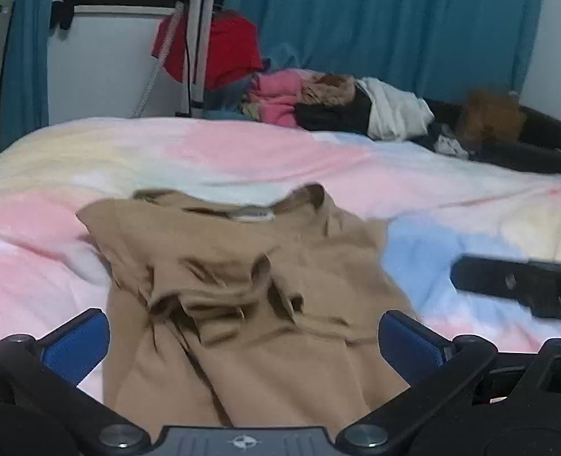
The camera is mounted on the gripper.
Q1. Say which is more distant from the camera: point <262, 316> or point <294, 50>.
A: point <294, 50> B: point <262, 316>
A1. A

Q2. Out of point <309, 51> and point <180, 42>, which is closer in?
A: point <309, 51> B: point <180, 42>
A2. B

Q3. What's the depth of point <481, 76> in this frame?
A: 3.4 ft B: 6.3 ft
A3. B

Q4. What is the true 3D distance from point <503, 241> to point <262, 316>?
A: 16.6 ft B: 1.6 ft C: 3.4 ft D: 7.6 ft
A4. B

